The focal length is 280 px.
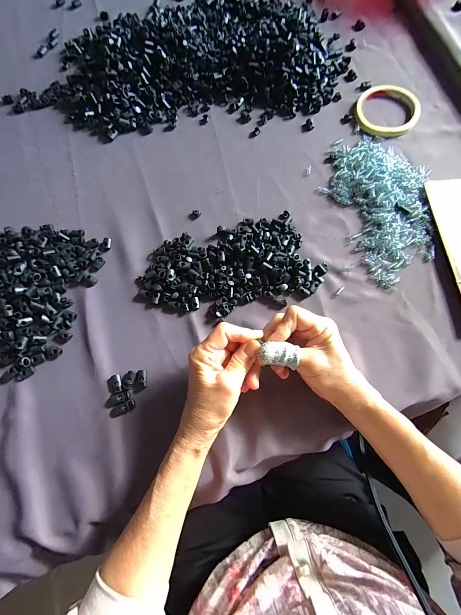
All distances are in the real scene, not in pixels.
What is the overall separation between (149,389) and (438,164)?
1.682ft

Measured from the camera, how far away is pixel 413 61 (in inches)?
18.18

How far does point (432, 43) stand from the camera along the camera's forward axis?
466 mm

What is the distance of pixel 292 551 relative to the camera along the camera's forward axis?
0.948 ft

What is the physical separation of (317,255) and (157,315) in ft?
0.720

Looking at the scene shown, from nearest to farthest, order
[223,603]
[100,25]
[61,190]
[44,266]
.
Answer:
[223,603]
[44,266]
[61,190]
[100,25]

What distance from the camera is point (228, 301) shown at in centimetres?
34.1

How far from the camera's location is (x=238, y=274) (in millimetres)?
348

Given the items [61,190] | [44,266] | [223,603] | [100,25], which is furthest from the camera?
[100,25]

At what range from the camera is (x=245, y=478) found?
1.047 ft

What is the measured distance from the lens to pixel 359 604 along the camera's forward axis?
248mm

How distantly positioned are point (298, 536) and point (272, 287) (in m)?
0.281

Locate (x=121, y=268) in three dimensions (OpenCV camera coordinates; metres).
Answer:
(-0.140, -0.050, 0.356)

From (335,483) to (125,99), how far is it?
0.616 metres

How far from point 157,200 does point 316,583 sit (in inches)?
18.77

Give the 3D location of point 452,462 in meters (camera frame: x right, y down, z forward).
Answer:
(0.221, 0.153, 0.276)

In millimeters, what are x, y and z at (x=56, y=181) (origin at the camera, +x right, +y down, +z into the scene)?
(-245, -176, 390)

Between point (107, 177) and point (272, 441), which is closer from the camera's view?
point (272, 441)

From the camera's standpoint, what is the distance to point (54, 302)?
0.337 metres

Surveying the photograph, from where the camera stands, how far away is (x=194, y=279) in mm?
343

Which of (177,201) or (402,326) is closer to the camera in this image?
(402,326)

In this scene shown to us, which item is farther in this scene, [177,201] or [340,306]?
[177,201]

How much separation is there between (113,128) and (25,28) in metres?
0.284
